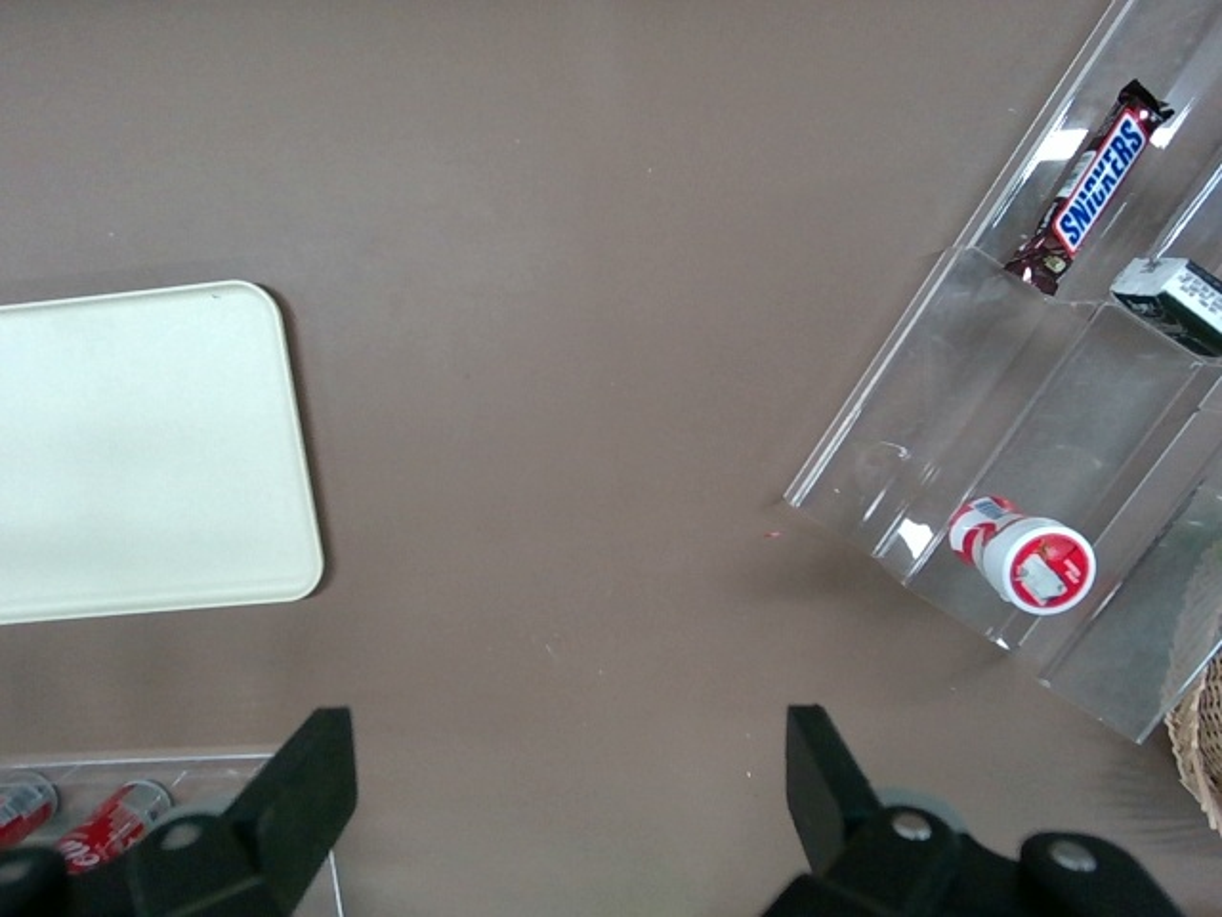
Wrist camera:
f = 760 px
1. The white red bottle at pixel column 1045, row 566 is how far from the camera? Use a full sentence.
Relative to the camera, the white red bottle at pixel column 1045, row 566 sits at a depth of 15.5 inches.
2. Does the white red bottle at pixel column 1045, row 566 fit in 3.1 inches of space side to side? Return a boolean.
True
